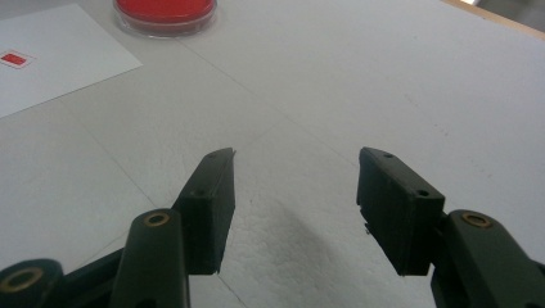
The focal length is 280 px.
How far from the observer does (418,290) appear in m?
0.120

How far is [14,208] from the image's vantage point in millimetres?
121

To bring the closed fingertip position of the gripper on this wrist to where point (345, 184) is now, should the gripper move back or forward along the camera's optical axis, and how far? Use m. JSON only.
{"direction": "forward", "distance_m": 0.038}

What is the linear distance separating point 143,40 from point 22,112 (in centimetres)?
9.3

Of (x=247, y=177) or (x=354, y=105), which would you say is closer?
(x=247, y=177)

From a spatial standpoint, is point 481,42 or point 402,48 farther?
point 481,42

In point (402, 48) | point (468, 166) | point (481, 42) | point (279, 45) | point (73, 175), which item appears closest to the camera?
point (73, 175)

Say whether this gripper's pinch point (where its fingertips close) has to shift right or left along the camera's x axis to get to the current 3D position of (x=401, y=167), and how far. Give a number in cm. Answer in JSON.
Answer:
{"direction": "right", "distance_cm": 2.9}

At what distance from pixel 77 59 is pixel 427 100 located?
0.248 m

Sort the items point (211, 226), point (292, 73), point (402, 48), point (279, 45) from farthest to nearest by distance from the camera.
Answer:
1. point (402, 48)
2. point (279, 45)
3. point (292, 73)
4. point (211, 226)

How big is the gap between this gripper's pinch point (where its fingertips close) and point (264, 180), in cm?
3.6

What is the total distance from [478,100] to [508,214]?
102 mm

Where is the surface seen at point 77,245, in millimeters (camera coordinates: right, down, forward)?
(-80, 38, 115)

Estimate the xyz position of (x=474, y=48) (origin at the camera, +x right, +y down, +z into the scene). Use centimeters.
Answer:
(19.3, -10.1, 26.4)

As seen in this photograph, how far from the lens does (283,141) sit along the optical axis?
6.43 inches

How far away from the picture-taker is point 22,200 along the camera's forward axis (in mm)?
124

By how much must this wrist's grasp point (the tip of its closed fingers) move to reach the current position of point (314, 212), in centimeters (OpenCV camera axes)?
(1.2, 2.2, 2.5)

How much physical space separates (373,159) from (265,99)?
0.360 feet

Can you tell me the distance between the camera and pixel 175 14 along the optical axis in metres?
0.211

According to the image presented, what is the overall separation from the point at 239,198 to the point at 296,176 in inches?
1.29

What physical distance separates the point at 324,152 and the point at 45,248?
0.138 m

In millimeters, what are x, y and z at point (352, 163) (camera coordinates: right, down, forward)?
(46, 6, 160)

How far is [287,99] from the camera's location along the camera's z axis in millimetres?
187

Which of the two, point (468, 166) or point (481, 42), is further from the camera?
point (481, 42)

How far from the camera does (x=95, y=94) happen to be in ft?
0.554

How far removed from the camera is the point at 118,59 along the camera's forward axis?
0.628 feet

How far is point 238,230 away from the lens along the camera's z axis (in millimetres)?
127
